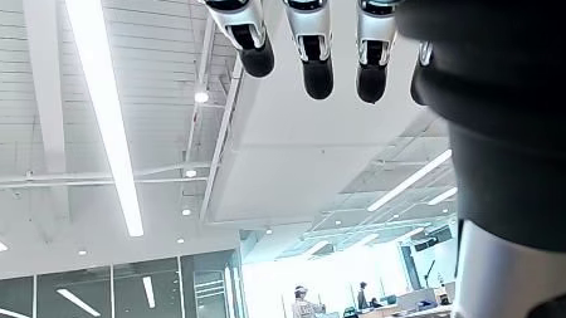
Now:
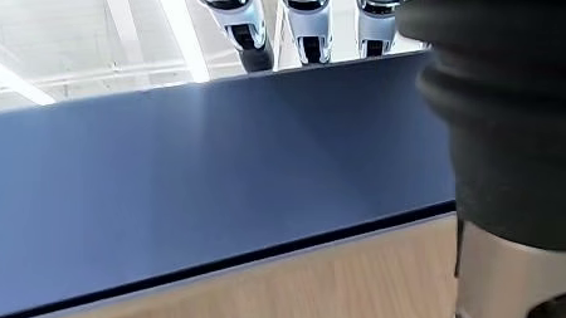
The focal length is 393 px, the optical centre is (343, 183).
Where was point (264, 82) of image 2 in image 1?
moved
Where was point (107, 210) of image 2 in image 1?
out of view
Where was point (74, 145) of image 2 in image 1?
out of view
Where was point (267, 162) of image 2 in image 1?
out of view
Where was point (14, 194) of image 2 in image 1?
out of view
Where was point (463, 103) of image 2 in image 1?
on the gripper
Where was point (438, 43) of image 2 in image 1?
on the gripper
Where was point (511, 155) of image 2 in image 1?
on the gripper
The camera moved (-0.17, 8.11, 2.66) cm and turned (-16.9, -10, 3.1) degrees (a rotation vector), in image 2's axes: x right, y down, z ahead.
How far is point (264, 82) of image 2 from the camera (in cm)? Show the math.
Match in image 1: it moved, so can't triangulate
Depth ≈ 11.3 cm
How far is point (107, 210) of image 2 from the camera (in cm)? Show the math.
Match in image 1: out of view, so can't triangulate
Depth ≈ 10.1 cm
